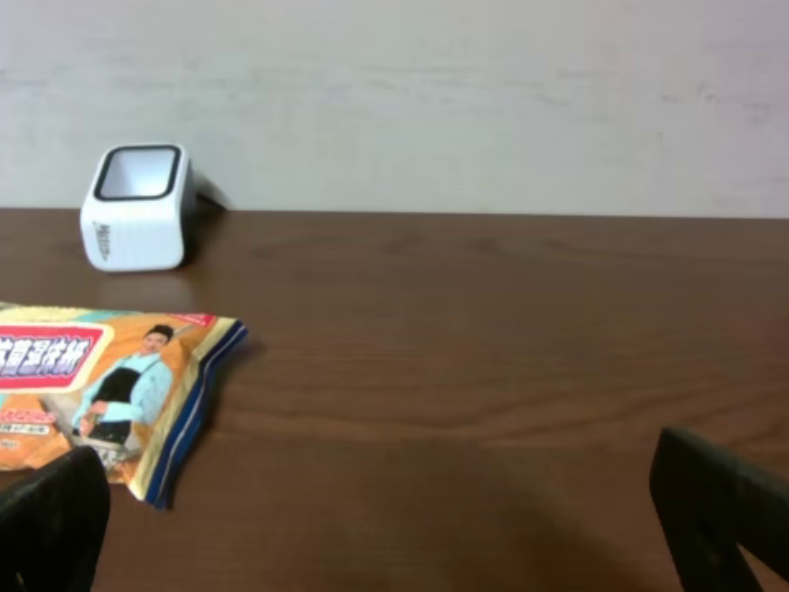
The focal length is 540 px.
A scan reads the image's pixels row by row starting from the top. Which does it reach first, the printed snack pouch at column 23, row 383 or the white barcode scanner at column 140, row 203? Answer: the white barcode scanner
Going from the bottom of the image toward the top, which do you get to later: the printed snack pouch at column 23, row 383 or the white barcode scanner at column 140, row 203? Answer: the white barcode scanner
Would turning the camera left swing it toward or away from the printed snack pouch at column 23, row 383? Answer: toward
If a depth cutoff kept only the closer of the white barcode scanner at column 140, row 203 and the printed snack pouch at column 23, row 383, would the white barcode scanner at column 140, row 203 be cut out? Answer: yes
For a time-of-flight sensor at the lens, would the printed snack pouch at column 23, row 383 or the white barcode scanner at column 140, row 203 return its echo earlier? Answer the white barcode scanner at column 140, row 203 or the printed snack pouch at column 23, row 383. Answer: the printed snack pouch
For the white barcode scanner at column 140, row 203 to come late in a sideways sweep across the picture, which side should the sweep start on, left or right? Answer: right
